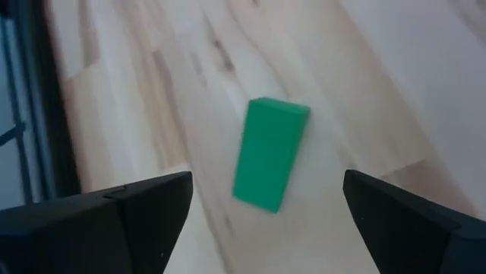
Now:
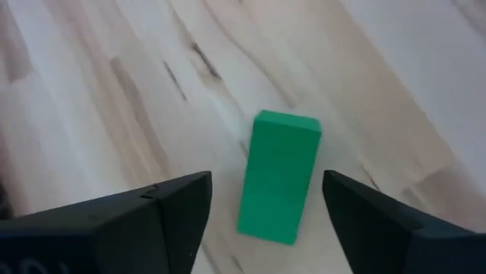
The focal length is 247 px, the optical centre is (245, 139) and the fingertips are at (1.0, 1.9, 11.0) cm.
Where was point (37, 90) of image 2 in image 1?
[102, 76]
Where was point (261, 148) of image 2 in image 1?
[253, 124]
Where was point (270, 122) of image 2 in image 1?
[262, 105]
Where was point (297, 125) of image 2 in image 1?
[283, 107]
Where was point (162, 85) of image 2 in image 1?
[189, 74]
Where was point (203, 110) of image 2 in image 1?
[217, 95]
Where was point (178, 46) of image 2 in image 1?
[203, 42]
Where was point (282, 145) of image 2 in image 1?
[270, 123]
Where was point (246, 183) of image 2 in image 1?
[241, 155]
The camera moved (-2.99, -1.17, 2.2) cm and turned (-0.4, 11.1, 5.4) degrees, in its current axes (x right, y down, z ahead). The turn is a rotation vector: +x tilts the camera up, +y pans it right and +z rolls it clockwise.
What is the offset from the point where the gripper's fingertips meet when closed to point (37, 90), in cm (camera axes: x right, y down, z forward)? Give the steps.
Same point in image 1: (102, 76)
Lens distortion: small
Without the rotation = (102, 76) rotated by (0.4, -11.1, -5.4) degrees = (22, 83)
Shift in x = 22 - 37 = -15 px
Pixels from centre = 22 - 245 = -223 px
Depth = (focal length * move right - pixels from centre * move ahead) / shift = (247 * (-2.99) - (-223) * 2.2) / (-15) = (-738.53 - (-490.6)) / (-15) = -247.93 / (-15) = 16.5 cm
Right of the camera ~ -14.1 cm
Down from the camera ~ -3.3 cm
Offset = (right, down, depth) - fingertips = (-14.1, -3.3, 16.5) - (1.0, 1.9, 11.0) = (-15.1, -5.2, 5.5) cm
Between the fingers? no
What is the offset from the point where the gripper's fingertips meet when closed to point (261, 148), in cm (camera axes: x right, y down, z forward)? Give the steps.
Same point in image 1: (253, 124)
Lens distortion: small
Without the rotation = (253, 124) rotated by (0.4, -11.1, -5.4) degrees = (203, 124)
Shift in x = 203 - 261 = -58 px
Pixels from centre = 203 - 245 = -42 px
Depth = (focal length * move right - pixels from centre * move ahead) / shift = (247 * (-2.99) - (-42) * 2.2) / (-58) = (-738.53 - (-92.4)) / (-58) = -646.13 / (-58) = 11.1 cm
Right of the camera = (x - centre x) * depth / focal length = (261 - 245) * 11.1 / 247 = 0.7 cm
Down from the camera = (y - centre y) * depth / focal length = (148 - 139) * 11.1 / 247 = 0.4 cm
Offset = (right, down, depth) - fingertips = (0.7, 0.4, 11.1) - (1.0, 1.9, 11.0) = (-0.3, -1.5, 0.1) cm
Between the fingers? maybe
